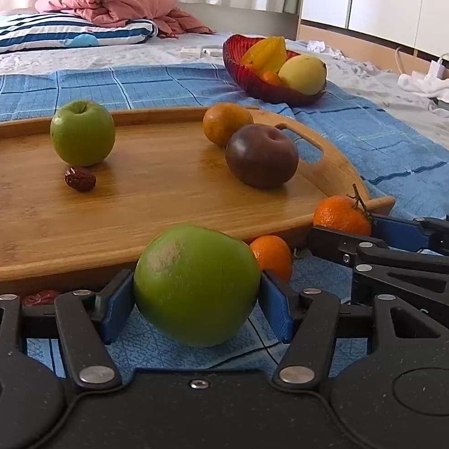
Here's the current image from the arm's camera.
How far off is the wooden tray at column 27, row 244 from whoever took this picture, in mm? 211 mm
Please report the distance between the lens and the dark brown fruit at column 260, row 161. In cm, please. 28.6 cm
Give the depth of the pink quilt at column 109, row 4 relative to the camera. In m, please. 1.027 m
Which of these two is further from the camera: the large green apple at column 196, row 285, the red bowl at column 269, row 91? The red bowl
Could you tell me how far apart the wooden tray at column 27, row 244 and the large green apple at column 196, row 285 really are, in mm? 144 mm
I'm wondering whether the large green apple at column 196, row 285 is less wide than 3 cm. No
